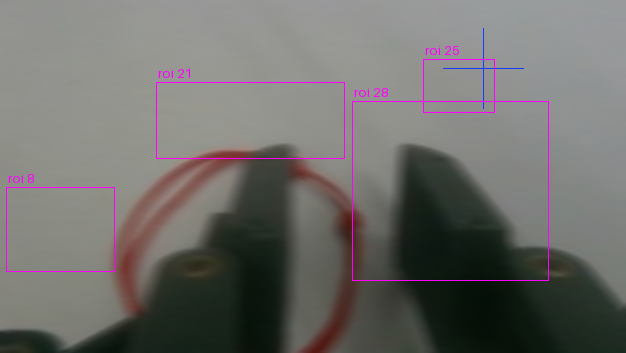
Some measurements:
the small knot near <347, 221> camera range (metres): 0.116
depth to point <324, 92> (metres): 0.134
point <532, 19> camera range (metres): 0.147
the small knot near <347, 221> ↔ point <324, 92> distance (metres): 0.038
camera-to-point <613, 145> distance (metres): 0.128
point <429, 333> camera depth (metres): 0.080
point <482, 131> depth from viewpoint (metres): 0.130
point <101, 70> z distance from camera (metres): 0.136
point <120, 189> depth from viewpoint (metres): 0.120
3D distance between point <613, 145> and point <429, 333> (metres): 0.082
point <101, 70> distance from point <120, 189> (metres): 0.038
